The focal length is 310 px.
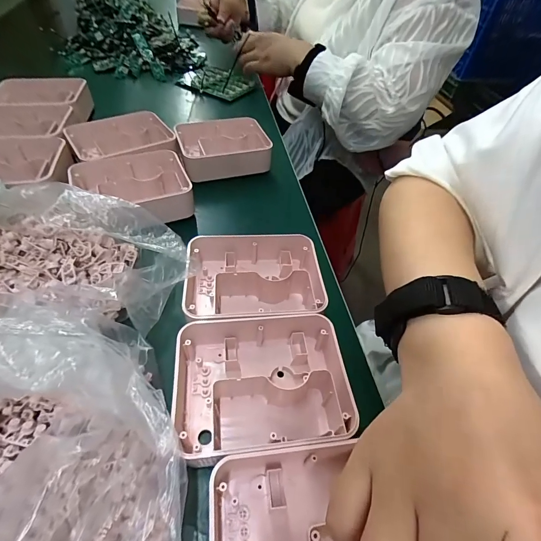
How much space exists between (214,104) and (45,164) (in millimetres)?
352

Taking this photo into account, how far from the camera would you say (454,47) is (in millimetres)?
524

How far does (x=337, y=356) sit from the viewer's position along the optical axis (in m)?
0.250

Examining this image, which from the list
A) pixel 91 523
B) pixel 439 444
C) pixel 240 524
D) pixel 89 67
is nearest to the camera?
pixel 439 444

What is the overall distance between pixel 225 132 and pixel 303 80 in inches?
10.16

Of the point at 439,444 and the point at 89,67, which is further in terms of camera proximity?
the point at 89,67

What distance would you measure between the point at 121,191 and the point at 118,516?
0.311 m

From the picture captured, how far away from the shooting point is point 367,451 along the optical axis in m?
0.128

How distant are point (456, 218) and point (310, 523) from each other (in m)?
0.230

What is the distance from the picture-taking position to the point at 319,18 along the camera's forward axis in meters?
0.667

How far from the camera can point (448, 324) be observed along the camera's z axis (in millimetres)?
165

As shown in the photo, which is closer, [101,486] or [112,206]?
[101,486]

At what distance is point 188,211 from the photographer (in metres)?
0.388

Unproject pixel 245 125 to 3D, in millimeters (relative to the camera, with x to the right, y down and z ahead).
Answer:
(-39, -227, 489)

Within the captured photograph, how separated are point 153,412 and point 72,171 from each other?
316 millimetres

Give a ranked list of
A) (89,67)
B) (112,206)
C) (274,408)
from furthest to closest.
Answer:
(89,67) > (112,206) > (274,408)

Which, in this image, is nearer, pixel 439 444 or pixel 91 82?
pixel 439 444

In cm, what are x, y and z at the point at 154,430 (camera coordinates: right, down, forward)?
(-6.9, 9.6, 18.8)

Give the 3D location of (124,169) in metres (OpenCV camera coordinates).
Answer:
(-0.185, -0.128, 0.398)

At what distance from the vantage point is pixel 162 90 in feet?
2.124

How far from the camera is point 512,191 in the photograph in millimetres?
202

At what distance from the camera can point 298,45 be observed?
59.3 cm

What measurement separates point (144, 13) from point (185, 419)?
919 mm
